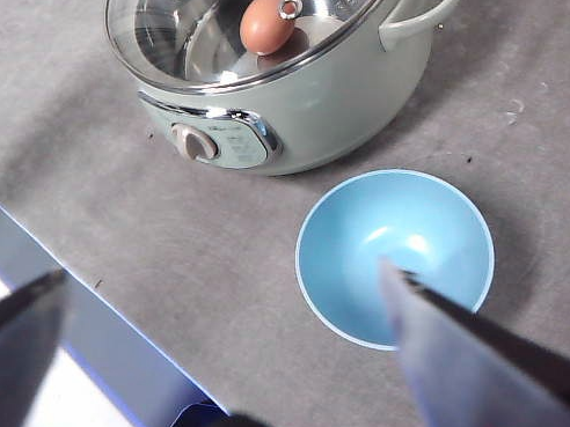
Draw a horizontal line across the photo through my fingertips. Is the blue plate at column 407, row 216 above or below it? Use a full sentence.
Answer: In the photo, the blue plate at column 407, row 216 is above the fingertips.
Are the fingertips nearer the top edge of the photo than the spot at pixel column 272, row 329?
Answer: Yes.
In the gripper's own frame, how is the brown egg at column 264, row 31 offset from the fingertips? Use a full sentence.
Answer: In the end effector's own frame, reaching the brown egg at column 264, row 31 takes a move of 3.0 cm right, 3.1 cm up and 33.2 cm forward.
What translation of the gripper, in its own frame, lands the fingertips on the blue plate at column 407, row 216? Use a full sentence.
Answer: In the end effector's own frame, reaching the blue plate at column 407, row 216 takes a move of 12.7 cm right, 8.7 cm down and 22.1 cm forward.
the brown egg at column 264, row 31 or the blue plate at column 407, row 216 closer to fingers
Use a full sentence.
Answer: From the fingertips, the nearer of the brown egg at column 264, row 31 and the blue plate is the blue plate.
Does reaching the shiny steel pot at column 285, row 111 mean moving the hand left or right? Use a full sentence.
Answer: The shiny steel pot lies to the gripper's right.
